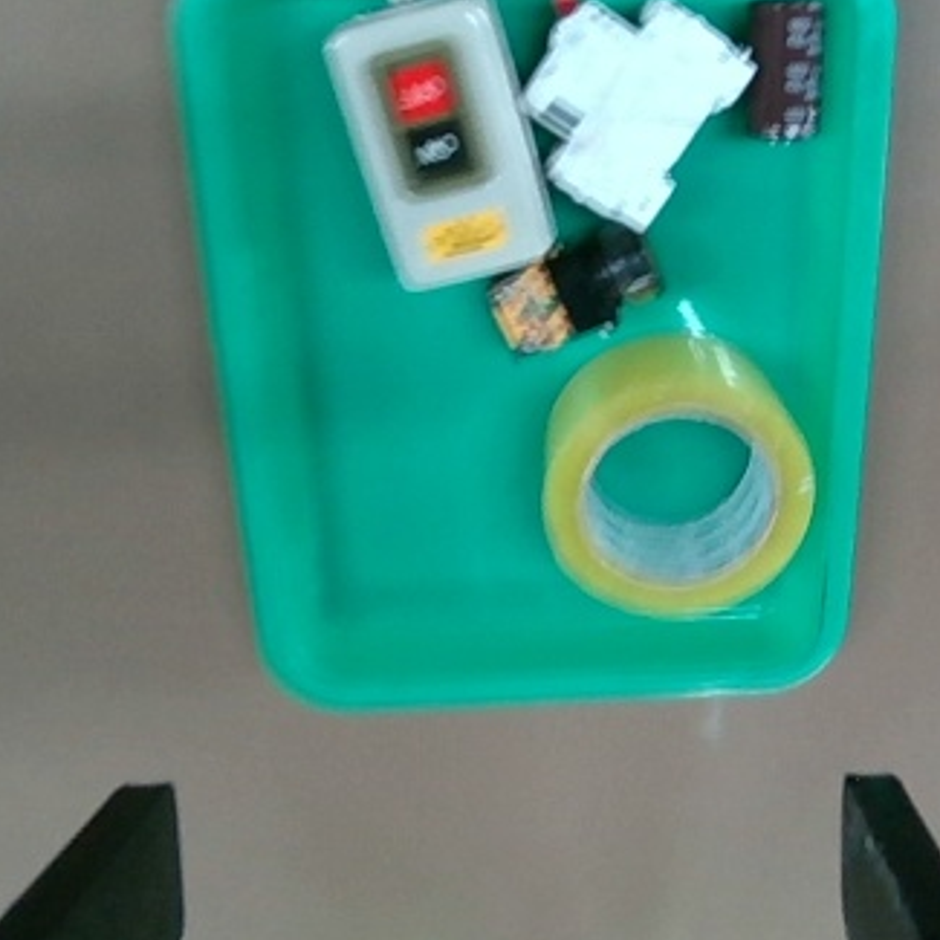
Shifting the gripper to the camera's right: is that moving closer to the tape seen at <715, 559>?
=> yes
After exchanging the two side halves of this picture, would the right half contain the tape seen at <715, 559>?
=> no
